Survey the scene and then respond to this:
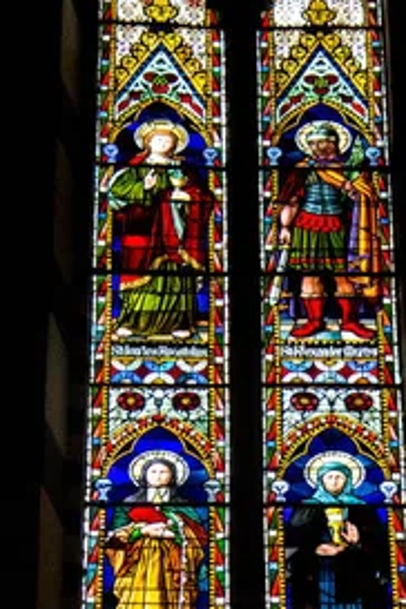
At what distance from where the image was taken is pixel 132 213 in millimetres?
8390

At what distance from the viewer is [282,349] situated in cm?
806

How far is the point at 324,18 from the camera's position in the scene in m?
8.90

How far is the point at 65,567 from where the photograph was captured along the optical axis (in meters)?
7.55

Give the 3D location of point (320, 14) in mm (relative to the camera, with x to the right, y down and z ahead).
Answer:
(444, -1097, 8902)

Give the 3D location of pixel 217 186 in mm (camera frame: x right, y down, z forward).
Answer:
(52, -426, 8465)

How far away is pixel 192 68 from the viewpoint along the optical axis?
28.7 ft

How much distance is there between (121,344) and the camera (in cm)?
805

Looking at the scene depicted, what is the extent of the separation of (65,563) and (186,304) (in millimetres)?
1101

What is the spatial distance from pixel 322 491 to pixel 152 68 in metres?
1.88

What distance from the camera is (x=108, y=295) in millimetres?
8178

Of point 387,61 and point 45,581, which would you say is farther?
point 387,61

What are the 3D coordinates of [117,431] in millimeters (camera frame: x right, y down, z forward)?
(-288, 426, 7857)

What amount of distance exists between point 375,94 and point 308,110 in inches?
10.6

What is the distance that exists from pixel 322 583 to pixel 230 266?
127cm

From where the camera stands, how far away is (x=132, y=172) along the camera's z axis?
8.48 m

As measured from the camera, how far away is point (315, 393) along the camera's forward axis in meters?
7.96

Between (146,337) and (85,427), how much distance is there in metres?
0.42

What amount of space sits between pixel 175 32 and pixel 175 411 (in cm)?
168

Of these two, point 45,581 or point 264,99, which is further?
point 264,99

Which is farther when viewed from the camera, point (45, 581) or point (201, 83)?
point (201, 83)
